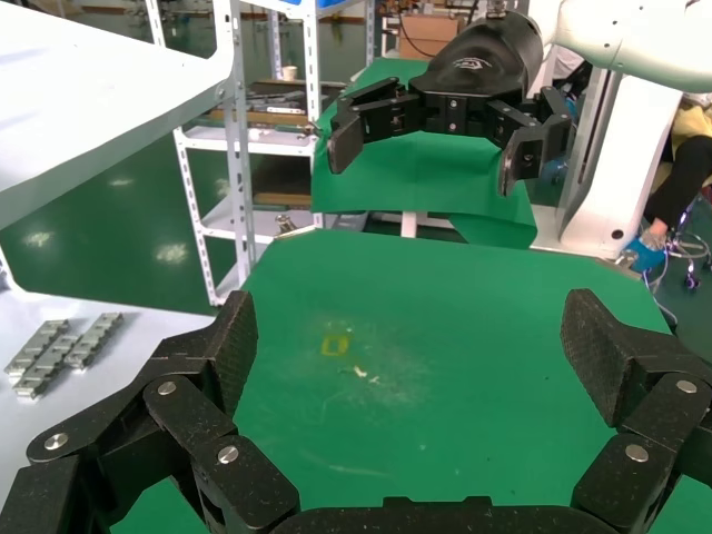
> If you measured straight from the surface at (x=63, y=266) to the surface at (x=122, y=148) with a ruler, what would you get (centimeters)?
245.6
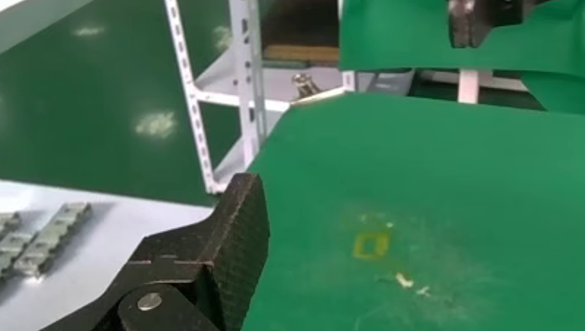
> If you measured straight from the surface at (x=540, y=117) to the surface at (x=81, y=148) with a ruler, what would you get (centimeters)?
218.6
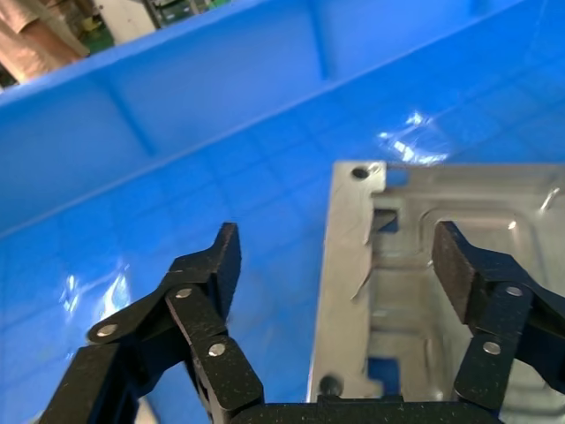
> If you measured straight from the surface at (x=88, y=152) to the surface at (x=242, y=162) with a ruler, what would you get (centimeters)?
12.4
